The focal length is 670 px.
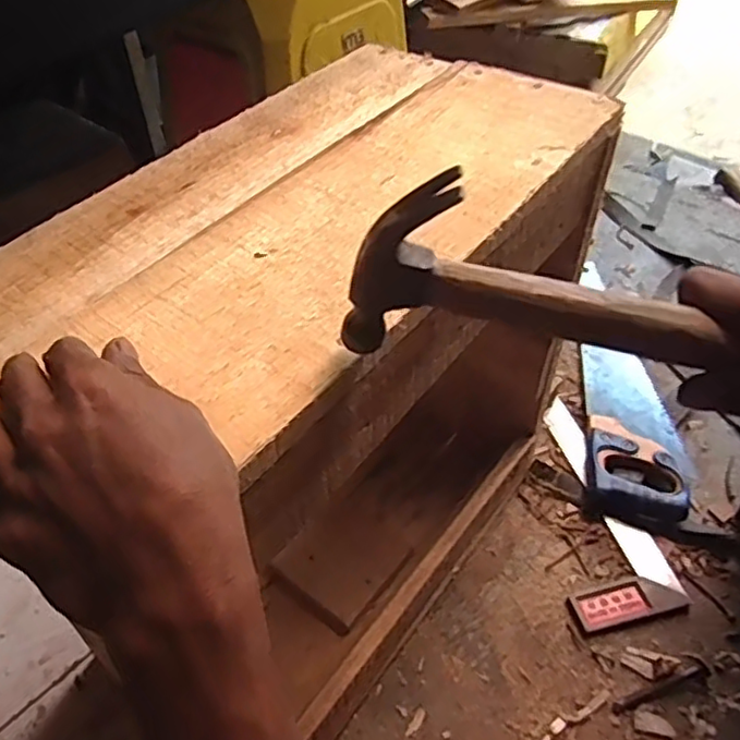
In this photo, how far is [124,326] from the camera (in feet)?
1.177

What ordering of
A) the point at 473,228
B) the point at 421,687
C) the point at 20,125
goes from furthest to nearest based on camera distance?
the point at 20,125
the point at 421,687
the point at 473,228

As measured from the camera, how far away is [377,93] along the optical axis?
0.538 metres

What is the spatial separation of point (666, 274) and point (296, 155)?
79.3 cm

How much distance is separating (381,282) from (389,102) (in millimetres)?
285

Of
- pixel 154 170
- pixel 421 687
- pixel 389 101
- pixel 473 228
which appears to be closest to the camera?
pixel 473 228

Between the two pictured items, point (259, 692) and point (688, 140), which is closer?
point (259, 692)

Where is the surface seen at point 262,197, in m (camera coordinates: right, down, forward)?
(-0.074, -0.117, 0.440)

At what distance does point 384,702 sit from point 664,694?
10.55 inches

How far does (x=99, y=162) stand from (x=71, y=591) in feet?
2.702

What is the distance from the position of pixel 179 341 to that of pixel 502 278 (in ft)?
0.560

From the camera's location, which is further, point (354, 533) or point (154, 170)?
point (354, 533)

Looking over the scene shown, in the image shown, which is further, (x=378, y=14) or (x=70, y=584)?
(x=378, y=14)

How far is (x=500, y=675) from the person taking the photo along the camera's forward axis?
0.709 m

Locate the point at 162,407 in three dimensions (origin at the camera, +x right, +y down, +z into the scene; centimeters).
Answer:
(-8.3, 1.4, 26.1)

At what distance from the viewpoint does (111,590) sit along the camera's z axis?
0.775 feet

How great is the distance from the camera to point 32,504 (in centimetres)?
24.6

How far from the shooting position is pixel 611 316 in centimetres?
30.3

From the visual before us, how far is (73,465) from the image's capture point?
244mm

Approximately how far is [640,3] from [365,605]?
1502 mm

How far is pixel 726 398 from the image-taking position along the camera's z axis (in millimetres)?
319

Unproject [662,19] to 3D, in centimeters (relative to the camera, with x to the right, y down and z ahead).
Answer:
(76.7, -93.9, 181.4)

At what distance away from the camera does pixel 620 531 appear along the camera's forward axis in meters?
0.807
